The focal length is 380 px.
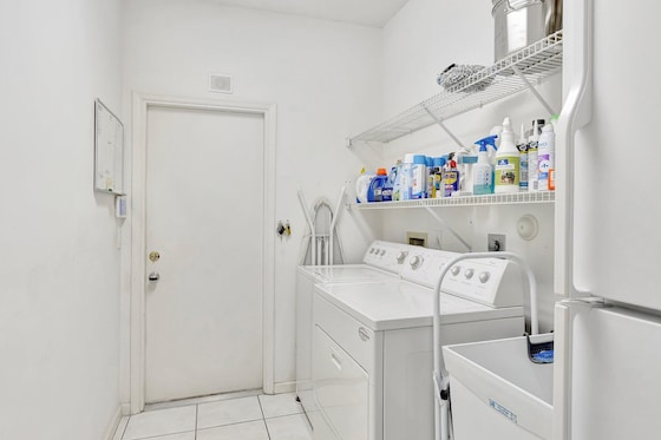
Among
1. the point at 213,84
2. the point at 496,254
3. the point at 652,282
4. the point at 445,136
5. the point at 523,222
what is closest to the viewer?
the point at 652,282

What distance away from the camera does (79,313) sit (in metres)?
1.63

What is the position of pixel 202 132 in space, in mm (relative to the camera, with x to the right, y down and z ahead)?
(-877, -597, 2600)

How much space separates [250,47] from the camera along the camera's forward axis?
263 centimetres

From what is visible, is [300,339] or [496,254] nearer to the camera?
[496,254]

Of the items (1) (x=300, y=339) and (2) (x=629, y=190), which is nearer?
(2) (x=629, y=190)

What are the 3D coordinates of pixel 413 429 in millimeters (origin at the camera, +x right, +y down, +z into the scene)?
(283, 716, 1297)

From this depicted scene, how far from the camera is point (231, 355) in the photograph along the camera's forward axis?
2.64 meters

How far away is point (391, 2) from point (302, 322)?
7.25 feet

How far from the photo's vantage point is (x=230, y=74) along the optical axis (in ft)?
8.52

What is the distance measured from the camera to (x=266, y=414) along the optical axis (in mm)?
2381

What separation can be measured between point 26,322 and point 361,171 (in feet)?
6.84

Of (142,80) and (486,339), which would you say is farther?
(142,80)

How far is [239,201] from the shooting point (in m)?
2.66

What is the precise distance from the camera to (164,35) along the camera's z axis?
2.46 meters

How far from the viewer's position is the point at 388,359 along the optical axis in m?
1.27

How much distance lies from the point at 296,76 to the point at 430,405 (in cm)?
226

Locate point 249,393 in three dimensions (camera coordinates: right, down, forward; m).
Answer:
(-0.56, 1.21, 2.64)

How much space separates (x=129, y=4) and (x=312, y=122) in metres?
1.36

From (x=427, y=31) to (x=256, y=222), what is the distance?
165 centimetres

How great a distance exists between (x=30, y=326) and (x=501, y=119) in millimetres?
1981

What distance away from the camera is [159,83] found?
2.46 meters

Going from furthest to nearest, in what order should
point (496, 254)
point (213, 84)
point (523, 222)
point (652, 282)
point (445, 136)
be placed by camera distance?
point (213, 84), point (445, 136), point (523, 222), point (496, 254), point (652, 282)
